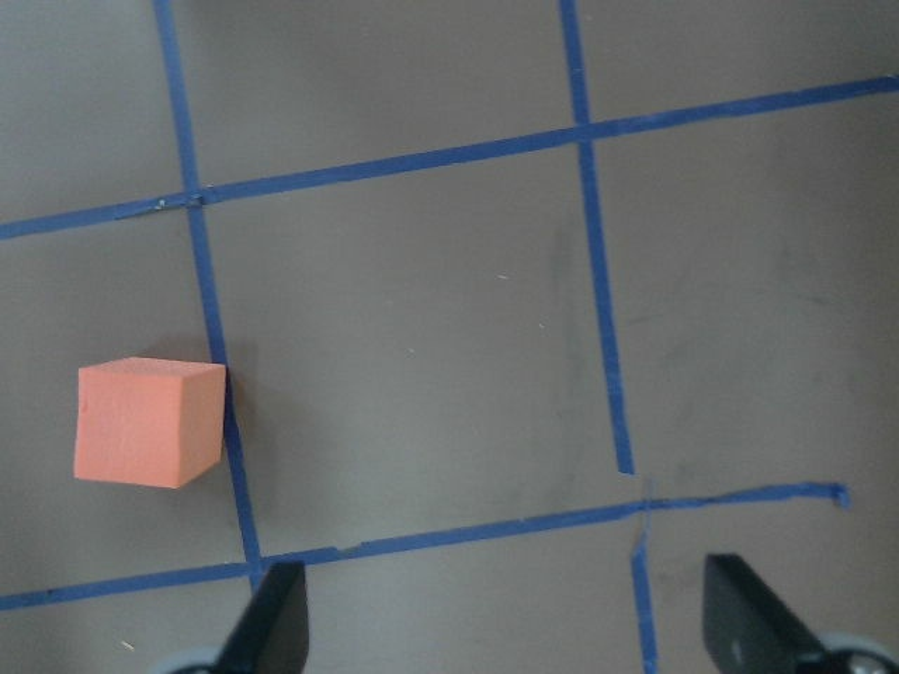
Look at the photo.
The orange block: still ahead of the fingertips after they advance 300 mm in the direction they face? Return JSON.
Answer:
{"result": false}
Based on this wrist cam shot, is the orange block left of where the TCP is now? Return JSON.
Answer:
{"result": true}
